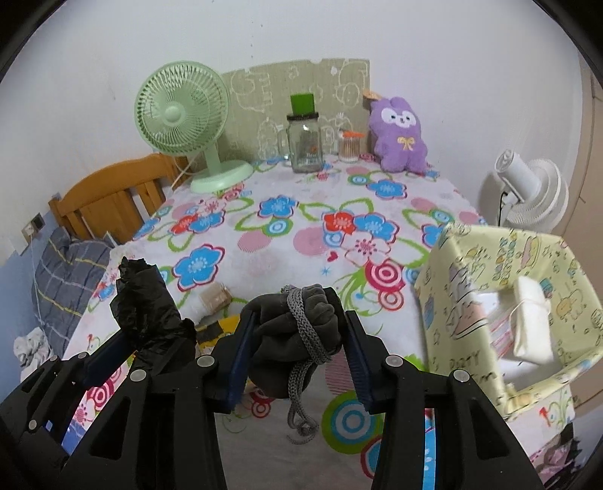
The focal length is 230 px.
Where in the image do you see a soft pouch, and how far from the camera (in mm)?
(290, 336), 102 mm

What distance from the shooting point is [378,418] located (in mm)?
151

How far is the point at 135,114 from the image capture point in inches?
13.04

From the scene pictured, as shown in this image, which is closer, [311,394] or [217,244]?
[311,394]

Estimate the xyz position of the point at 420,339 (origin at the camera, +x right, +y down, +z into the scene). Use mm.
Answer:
(120, 80, 198)

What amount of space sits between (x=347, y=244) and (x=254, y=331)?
0.764ft

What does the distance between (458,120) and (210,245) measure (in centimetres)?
74.5

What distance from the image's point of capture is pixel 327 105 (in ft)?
1.697

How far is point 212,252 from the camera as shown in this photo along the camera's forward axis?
0.334 meters

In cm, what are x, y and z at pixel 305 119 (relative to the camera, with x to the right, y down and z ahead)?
(1.3, -29.4, 43.0)

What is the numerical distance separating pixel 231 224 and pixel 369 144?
455 millimetres

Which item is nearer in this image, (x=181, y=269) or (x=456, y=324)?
(x=456, y=324)

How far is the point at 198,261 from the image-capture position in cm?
32.4

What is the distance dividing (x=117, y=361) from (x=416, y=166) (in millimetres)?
598

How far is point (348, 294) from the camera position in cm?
25.2

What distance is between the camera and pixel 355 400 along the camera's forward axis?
167 millimetres

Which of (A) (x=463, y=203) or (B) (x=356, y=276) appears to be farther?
(A) (x=463, y=203)

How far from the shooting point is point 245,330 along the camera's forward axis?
0.097 m
